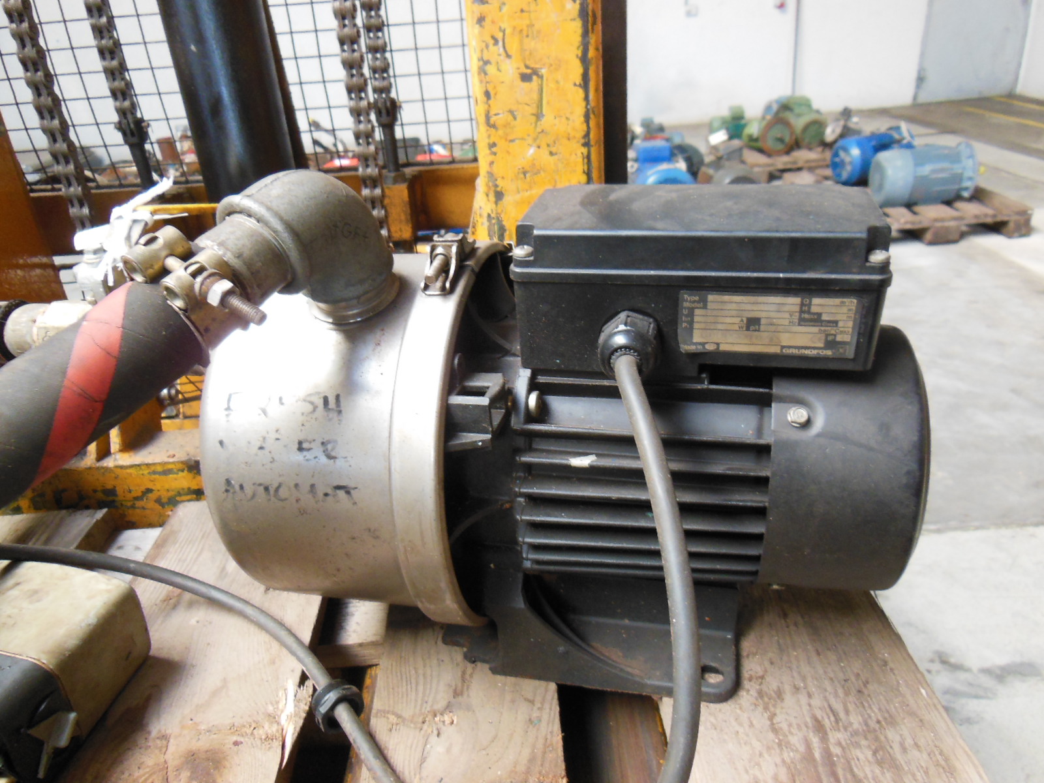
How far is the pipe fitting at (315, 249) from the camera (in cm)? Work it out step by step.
Opposite edges: (261, 178), (381, 310)
Physical size ≈ 8.1 cm
Size in the image = √((381 − 261)² + (310 − 178)²) = 178 px
Focal length ≈ 750 px
Depth = focal length × physical size / size in the image = 750 × 8.1 / 178 = 34.1 cm
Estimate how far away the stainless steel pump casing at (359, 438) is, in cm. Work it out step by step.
Opposite edges: (395, 255), (393, 604)
Physical size ≈ 20.5 cm
Size in the image = √((395 − 393)² + (604 − 255)²) = 349 px
Depth = focal length × physical size / size in the image = 750 × 20.5 / 349 = 44.1 cm
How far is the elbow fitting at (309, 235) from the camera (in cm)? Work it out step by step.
Opposite edges: (260, 179), (378, 312)
Physical size ≈ 8.1 cm
Size in the image = √((378 − 260)² + (312 − 179)²) = 178 px
Depth = focal length × physical size / size in the image = 750 × 8.1 / 178 = 34.1 cm
